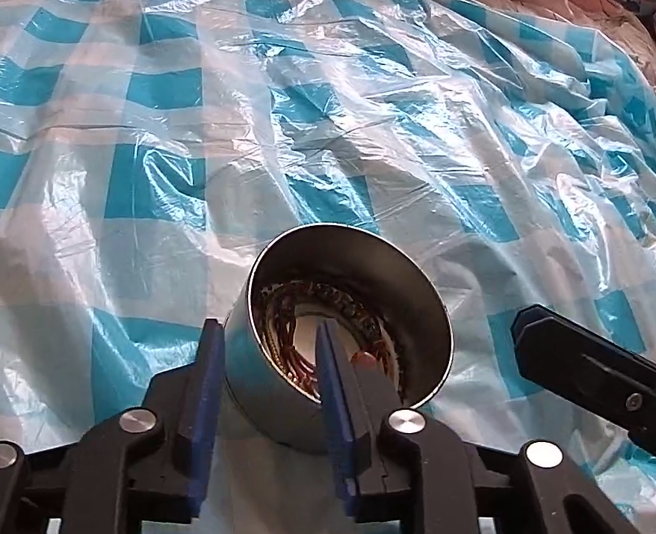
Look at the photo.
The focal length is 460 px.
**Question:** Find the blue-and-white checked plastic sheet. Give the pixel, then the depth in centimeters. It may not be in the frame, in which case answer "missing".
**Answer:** [45, 104], 25 centimeters

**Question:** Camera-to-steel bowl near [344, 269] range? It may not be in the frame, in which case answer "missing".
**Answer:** About 24 centimeters.

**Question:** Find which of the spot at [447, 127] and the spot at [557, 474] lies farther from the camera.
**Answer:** The spot at [447, 127].

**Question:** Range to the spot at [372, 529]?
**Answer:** About 18 centimeters.

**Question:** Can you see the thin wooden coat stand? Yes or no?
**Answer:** No.

